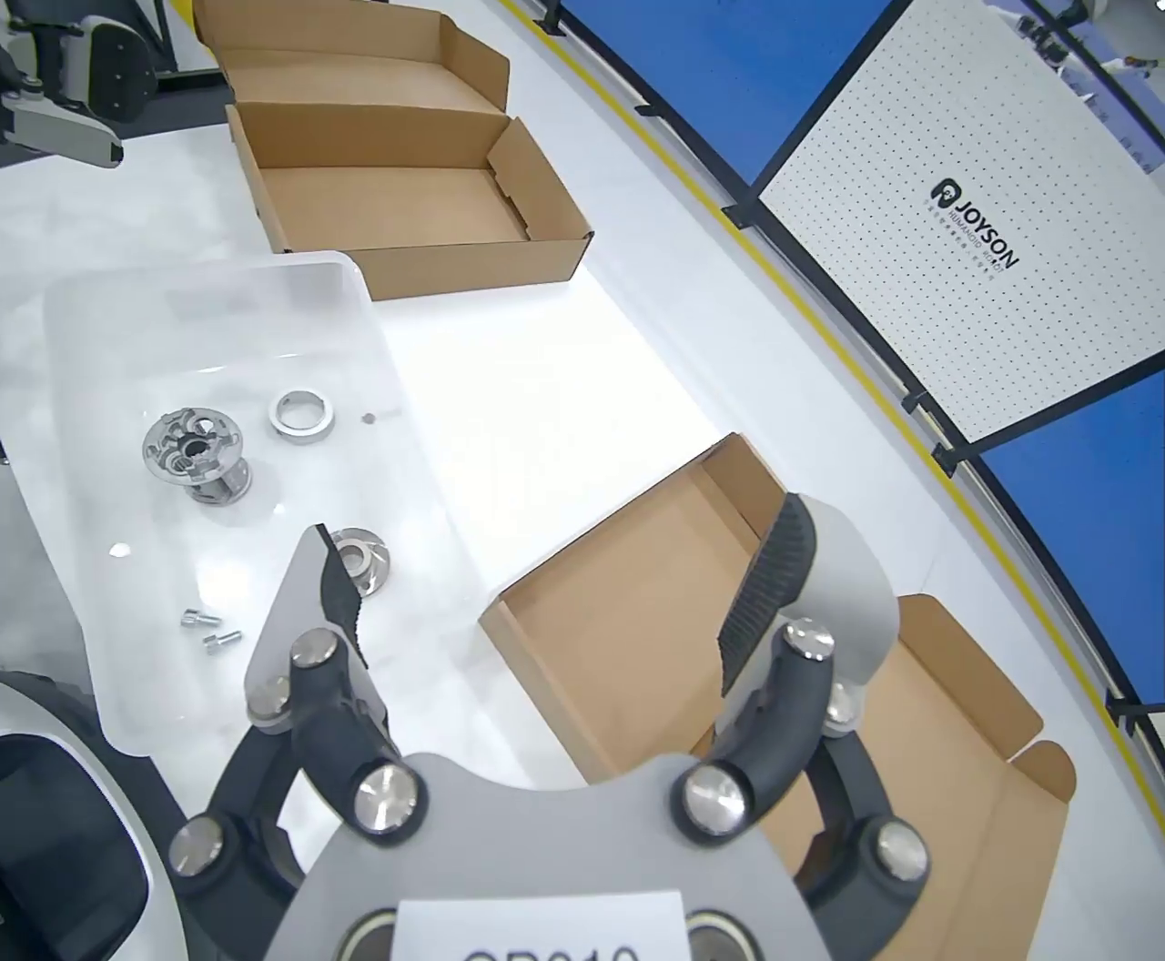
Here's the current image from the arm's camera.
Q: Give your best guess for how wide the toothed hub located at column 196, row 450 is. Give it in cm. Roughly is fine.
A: Probably around 7 centimeters.
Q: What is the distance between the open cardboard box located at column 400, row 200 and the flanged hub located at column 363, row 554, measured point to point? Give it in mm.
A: That's roughly 406 millimeters.
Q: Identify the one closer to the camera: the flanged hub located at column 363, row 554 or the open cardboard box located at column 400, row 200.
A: The flanged hub, I think.
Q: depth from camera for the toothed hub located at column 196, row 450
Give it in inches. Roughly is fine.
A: Its depth is about 11 inches.
